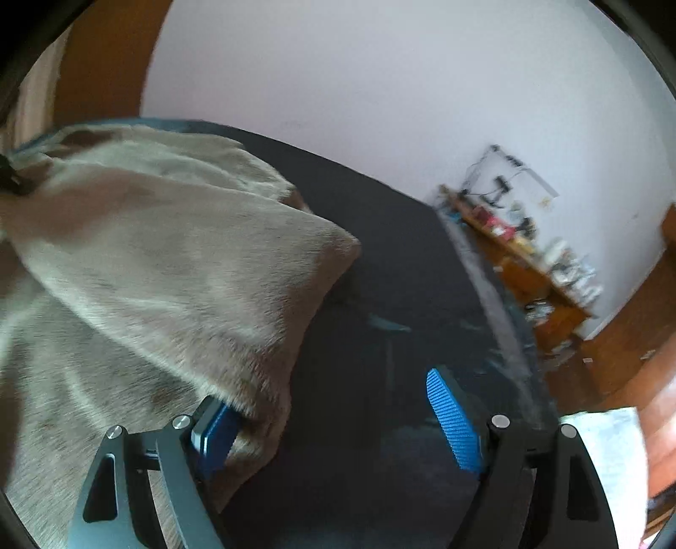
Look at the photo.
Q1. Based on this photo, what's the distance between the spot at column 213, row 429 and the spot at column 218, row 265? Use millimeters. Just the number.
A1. 95

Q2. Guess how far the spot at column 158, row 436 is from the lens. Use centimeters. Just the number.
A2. 5.4

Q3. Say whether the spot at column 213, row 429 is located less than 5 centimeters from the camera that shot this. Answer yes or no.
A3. no

